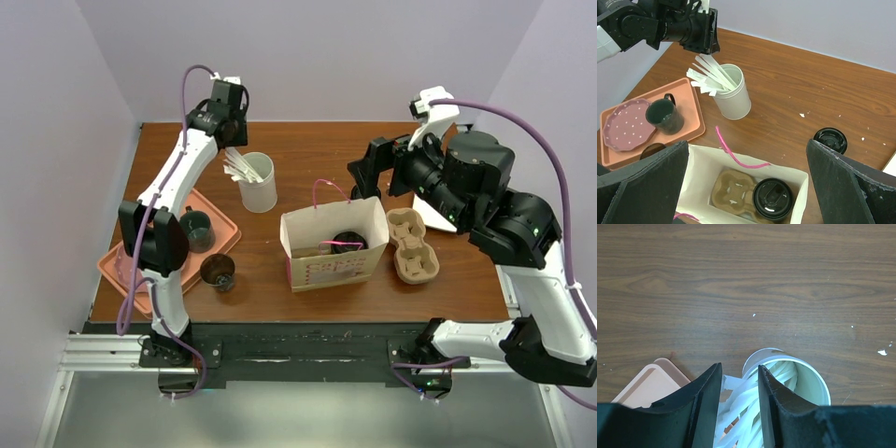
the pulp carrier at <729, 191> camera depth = 57.3 cm.
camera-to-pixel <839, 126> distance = 61.7 cm.
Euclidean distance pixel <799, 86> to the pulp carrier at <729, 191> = 41.0 cm.
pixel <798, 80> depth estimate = 72.2 cm.
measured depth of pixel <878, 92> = 65.1 cm.
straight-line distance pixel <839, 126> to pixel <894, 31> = 30.8 cm.
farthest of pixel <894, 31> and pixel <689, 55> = Pixel <689, 55>.
